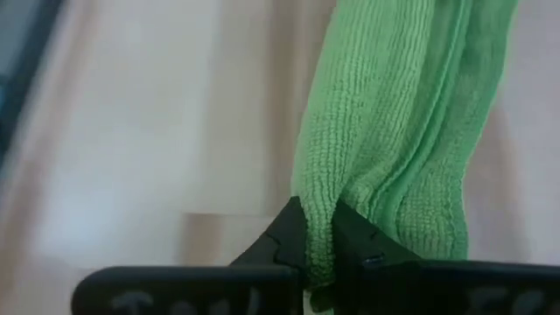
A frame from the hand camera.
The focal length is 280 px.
Input: Say whether the point at [30, 56] sits closer to the lens than the point at [332, 192] does.
Output: No
Input: What's the z-distance of the point at [24, 172] from the camera?
Output: Approx. 5.2 inches
Input: What is the distance between the point at [129, 115] and the point at [159, 154], measured point to point?
Output: Approx. 1.1 inches
Input: What depth would a depth sensor at the camera report for the point at [159, 154]?
Output: Approx. 5.0 inches
